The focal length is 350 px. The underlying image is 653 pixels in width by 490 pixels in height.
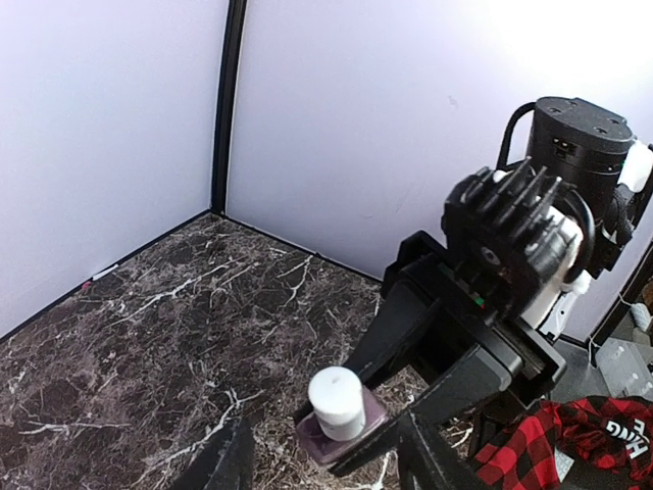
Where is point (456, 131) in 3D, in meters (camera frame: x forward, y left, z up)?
(0.604, -0.261, 0.218)

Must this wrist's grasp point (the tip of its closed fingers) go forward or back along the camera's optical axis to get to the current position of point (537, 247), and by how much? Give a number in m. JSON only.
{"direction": "back", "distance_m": 0.022}

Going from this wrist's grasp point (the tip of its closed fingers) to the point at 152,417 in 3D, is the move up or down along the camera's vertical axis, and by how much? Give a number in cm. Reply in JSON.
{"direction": "down", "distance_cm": 17.1}

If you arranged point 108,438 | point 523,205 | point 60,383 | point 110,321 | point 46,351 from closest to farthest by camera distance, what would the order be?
point 523,205 < point 108,438 < point 60,383 < point 46,351 < point 110,321

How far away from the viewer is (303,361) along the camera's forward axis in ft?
1.723

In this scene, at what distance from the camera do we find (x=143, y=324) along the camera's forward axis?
0.522 metres

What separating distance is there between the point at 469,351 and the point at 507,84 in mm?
587

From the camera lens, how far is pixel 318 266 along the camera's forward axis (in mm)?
747

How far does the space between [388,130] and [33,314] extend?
0.772m

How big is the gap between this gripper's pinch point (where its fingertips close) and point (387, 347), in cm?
5.5

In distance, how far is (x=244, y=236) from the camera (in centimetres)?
79.4

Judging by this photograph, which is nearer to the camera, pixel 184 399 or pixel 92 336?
pixel 184 399

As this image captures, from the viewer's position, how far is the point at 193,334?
52.9cm

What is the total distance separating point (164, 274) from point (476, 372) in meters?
0.627

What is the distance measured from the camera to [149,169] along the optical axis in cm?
67.0

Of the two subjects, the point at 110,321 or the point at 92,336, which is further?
the point at 110,321

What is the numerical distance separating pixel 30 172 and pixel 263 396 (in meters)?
0.503

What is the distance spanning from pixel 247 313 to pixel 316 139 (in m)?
0.401

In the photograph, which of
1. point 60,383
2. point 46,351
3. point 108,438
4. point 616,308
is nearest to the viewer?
point 108,438

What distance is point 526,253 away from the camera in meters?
0.071

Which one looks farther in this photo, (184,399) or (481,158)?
(481,158)

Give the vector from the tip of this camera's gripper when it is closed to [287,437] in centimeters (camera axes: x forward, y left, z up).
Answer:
(31.8, 4.3, -19.5)

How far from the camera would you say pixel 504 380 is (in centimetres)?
11.8

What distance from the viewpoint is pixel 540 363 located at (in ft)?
0.411

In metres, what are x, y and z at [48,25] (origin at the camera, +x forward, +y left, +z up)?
(0.336, 0.398, 0.327)

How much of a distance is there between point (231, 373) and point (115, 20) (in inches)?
23.95

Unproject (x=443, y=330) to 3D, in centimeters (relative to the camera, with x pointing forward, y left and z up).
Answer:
(14.7, -5.6, -3.7)
